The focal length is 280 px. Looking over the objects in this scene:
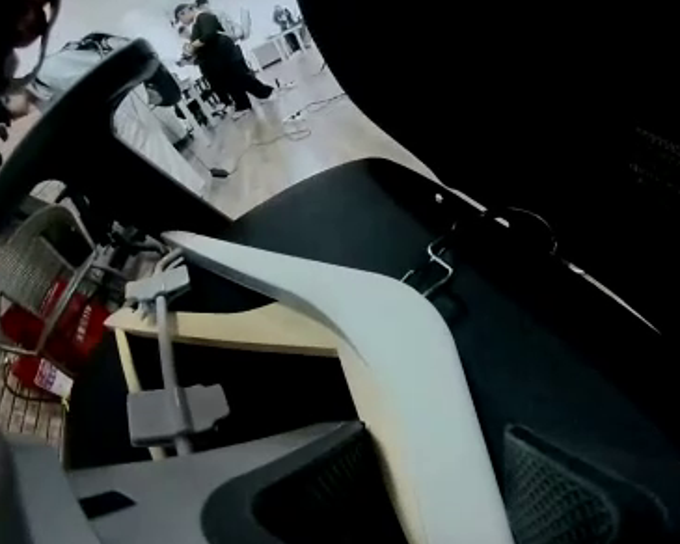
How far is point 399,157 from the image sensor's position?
1.130 m

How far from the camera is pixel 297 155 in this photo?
1.637 metres

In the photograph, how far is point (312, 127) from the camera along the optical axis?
184.9 centimetres

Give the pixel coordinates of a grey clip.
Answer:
(172, 416)

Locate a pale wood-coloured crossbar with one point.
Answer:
(217,326)

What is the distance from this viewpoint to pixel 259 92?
3.237 m
